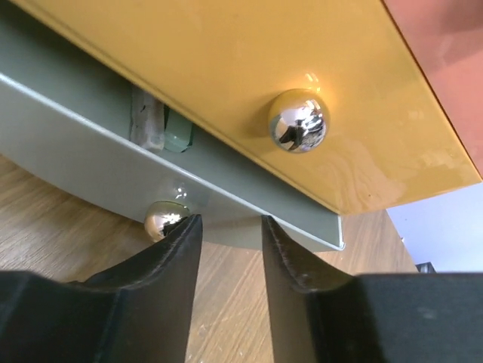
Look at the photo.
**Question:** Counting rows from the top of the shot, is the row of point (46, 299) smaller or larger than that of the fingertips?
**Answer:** The row number is larger for point (46, 299).

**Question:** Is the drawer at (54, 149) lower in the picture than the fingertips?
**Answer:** No.

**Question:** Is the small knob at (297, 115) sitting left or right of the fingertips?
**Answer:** For alignment with the small knob at (297, 115), the direction of travel is right.

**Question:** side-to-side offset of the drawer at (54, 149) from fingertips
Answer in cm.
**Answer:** The lateral offset of the drawer at (54, 149) from the gripper fingertips is 7.1 cm left.

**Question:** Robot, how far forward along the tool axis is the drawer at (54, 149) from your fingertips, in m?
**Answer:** To be level with the drawer at (54, 149), the gripper must still advance 0.007 m.

